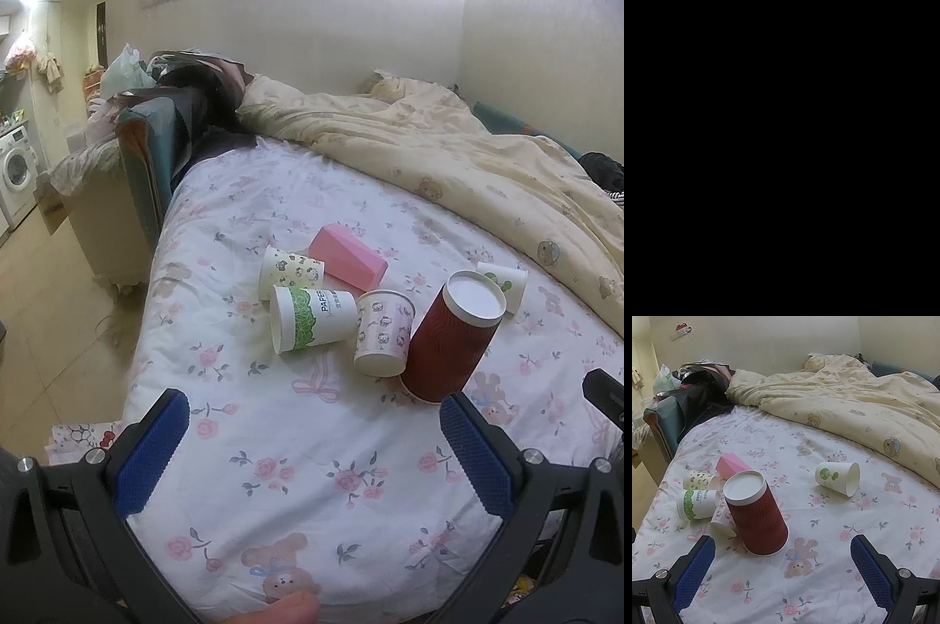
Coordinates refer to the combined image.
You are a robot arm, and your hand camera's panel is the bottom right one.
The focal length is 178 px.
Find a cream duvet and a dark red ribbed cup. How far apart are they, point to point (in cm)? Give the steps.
Cream duvet: at (890, 411), depth ≈ 51.0 cm
Dark red ribbed cup: at (756, 516), depth ≈ 22.9 cm
Offset in the image plane ≈ 52.7 cm
Depth offset = 51.0 - 22.9 = 28.1 cm
Straight-line distance = √(offset in the image plane² + depth offset²) = √(52.7² + 28.1²) = 59.7 cm
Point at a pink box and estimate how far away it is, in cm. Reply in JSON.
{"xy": [732, 466], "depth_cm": 39.7}
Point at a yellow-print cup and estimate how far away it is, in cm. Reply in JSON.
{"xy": [700, 479], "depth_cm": 36.7}
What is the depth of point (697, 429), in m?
0.70
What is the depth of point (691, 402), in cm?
72.8
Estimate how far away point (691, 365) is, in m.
1.06
